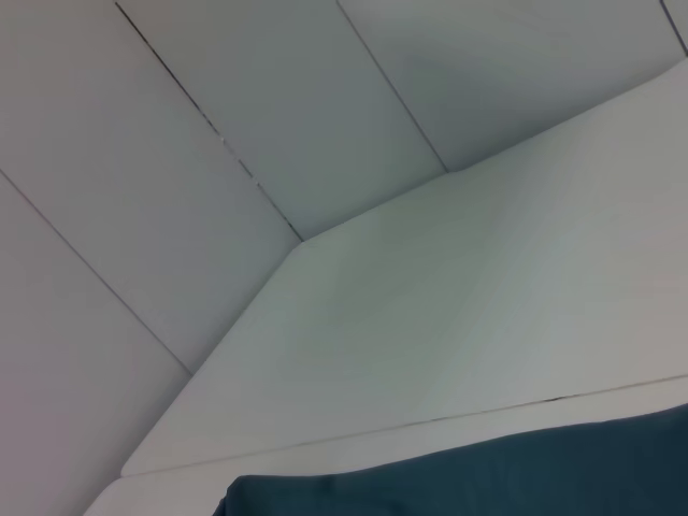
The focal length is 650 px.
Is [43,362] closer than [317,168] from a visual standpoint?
Yes

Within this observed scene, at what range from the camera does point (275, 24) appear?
1.045 meters

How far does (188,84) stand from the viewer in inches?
47.32

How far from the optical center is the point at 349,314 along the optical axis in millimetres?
874

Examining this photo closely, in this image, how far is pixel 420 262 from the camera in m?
0.862

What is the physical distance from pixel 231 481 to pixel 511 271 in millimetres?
376

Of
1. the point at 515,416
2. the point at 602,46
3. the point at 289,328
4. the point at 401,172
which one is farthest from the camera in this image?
the point at 401,172

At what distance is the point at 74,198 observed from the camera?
1.035 m

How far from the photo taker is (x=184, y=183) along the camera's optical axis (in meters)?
1.180

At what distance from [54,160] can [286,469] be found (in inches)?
25.66

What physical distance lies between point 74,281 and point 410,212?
534 mm

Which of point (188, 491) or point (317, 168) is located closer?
point (188, 491)

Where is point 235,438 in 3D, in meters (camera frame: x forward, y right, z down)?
(0.791, -0.138, 0.214)

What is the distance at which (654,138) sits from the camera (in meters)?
0.733

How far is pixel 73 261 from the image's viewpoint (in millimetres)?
1015

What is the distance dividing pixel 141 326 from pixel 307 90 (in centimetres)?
47.9

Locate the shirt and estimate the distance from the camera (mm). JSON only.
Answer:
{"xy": [484, 473], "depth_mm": 475}

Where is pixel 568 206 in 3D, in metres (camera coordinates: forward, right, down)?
(0.730, 0.243, -0.060)
